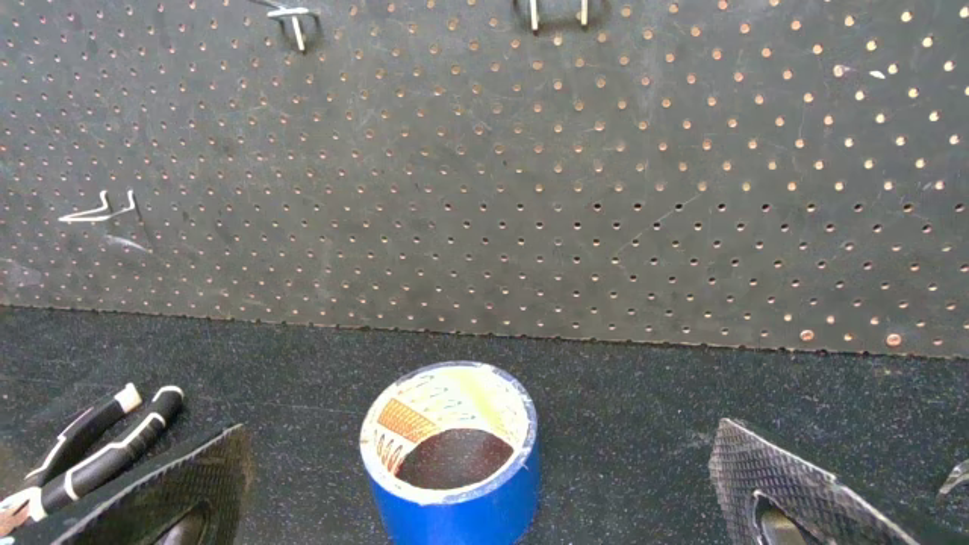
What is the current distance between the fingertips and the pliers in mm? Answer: 325
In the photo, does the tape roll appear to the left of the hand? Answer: yes
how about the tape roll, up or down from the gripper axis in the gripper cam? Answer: down
